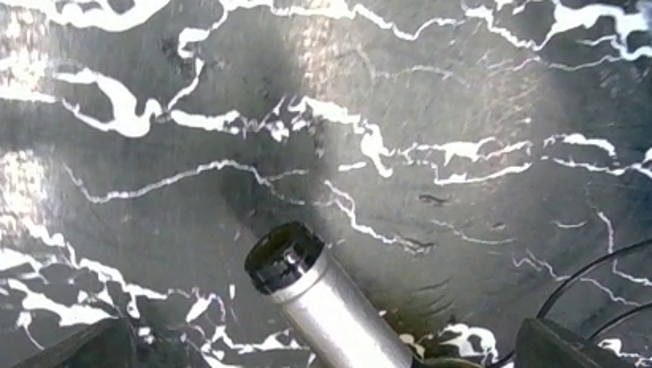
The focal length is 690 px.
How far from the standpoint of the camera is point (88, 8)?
0.261 m

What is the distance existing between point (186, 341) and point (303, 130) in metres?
0.105

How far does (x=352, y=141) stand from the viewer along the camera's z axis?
0.949 feet

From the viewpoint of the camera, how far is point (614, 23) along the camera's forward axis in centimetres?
29.6

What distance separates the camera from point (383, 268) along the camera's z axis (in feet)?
1.000

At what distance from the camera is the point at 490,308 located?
31.9cm

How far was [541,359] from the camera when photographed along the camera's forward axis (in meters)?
0.128

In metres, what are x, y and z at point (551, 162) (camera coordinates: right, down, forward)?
(0.100, -0.009, 0.307)

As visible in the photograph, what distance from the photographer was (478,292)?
31.5 cm

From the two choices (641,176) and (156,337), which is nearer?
(156,337)

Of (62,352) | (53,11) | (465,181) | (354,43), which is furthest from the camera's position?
(465,181)

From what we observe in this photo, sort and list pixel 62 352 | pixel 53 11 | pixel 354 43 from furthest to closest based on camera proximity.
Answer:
pixel 354 43 > pixel 53 11 > pixel 62 352

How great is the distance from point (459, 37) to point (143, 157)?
0.137 m

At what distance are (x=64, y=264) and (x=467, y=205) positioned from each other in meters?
0.173

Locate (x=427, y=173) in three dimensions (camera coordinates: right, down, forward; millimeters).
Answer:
(44, -4, 298)

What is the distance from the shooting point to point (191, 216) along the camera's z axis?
0.285m

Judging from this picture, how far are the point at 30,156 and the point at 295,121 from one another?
0.105 m

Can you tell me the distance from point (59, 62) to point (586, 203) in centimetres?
23.2

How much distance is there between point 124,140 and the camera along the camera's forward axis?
10.79 inches

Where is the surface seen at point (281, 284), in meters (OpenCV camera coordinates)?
(-0.015, 0.034, 0.231)

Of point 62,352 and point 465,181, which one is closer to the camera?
point 62,352

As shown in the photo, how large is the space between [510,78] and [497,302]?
0.103 metres
